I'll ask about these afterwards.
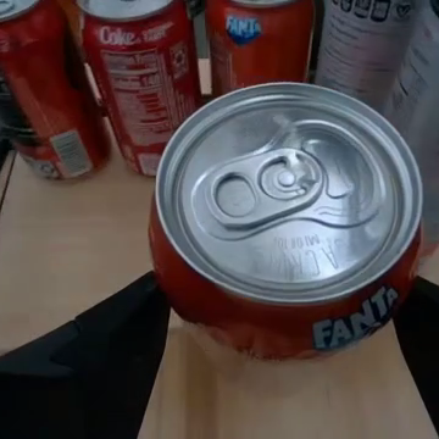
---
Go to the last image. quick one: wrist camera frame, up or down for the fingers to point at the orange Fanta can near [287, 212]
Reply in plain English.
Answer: That's a move up.
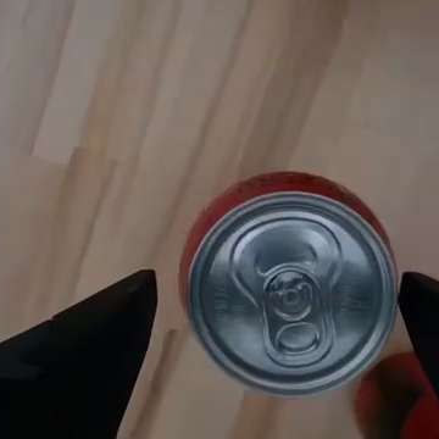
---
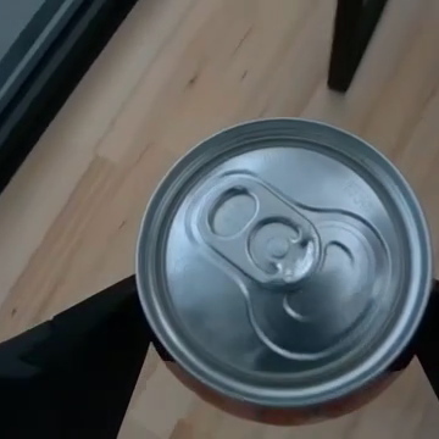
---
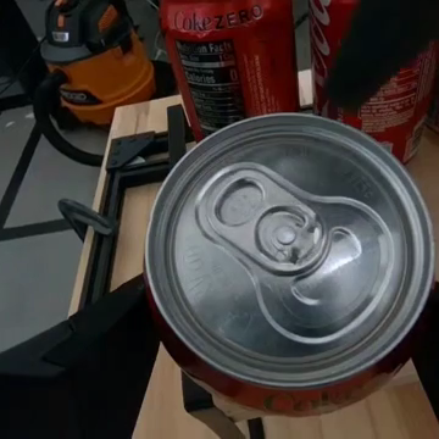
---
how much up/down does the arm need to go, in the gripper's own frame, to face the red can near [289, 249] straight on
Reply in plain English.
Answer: Shift 0.9 inches up to line up.
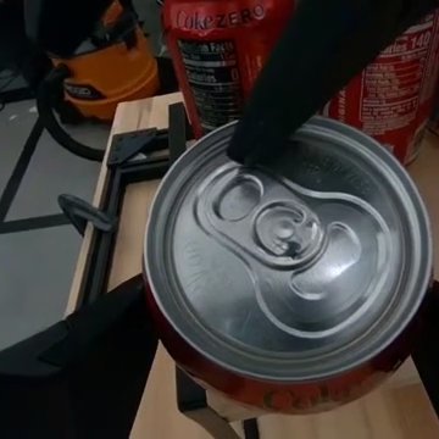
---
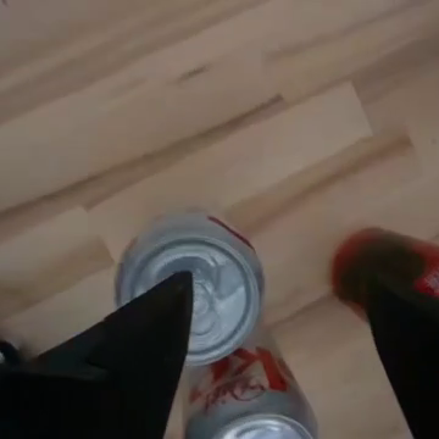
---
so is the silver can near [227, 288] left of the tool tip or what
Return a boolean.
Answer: true
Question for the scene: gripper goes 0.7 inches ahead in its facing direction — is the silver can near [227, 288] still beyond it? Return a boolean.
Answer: true
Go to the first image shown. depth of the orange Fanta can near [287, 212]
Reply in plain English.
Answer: Looks like 3.1 inches.
